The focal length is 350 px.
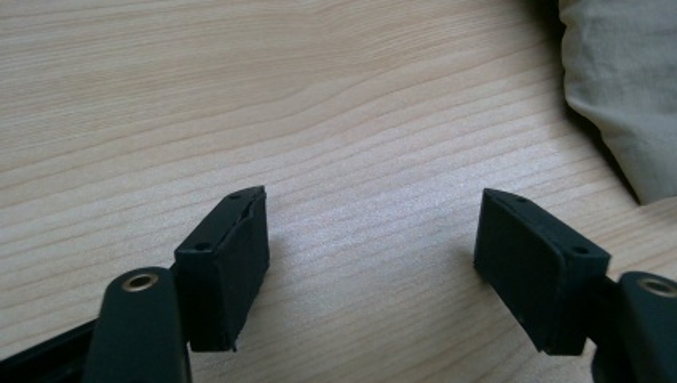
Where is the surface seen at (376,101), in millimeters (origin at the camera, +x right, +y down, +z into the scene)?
(15, -36, 139)

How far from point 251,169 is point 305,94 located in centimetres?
4.0

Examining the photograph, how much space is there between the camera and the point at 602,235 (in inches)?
4.32

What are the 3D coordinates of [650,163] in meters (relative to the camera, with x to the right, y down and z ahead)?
(0.101, -0.009, 0.111)

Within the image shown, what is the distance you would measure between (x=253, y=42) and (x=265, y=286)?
0.112 meters

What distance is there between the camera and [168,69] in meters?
0.148

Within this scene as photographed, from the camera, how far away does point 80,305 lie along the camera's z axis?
99mm

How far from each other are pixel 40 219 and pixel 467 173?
0.144 metres

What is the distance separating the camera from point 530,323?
7.0 cm

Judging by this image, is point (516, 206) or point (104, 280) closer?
point (516, 206)

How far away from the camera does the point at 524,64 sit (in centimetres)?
15.0

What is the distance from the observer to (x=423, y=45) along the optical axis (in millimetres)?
156

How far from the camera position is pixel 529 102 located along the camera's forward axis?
138 mm

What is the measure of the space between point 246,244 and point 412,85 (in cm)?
10.0

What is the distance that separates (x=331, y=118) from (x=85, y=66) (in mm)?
111

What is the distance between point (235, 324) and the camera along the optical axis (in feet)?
0.230

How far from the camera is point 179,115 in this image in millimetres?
135

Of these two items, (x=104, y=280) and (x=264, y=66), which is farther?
(x=264, y=66)

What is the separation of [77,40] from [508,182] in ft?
0.637

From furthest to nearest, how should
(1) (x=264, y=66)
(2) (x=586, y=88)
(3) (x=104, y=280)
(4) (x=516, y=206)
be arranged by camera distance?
(1) (x=264, y=66) → (2) (x=586, y=88) → (3) (x=104, y=280) → (4) (x=516, y=206)

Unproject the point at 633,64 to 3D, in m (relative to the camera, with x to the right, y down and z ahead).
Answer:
(0.101, -0.044, 0.118)

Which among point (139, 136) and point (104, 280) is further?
point (139, 136)

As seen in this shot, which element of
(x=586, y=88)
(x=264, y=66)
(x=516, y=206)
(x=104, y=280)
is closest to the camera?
(x=516, y=206)
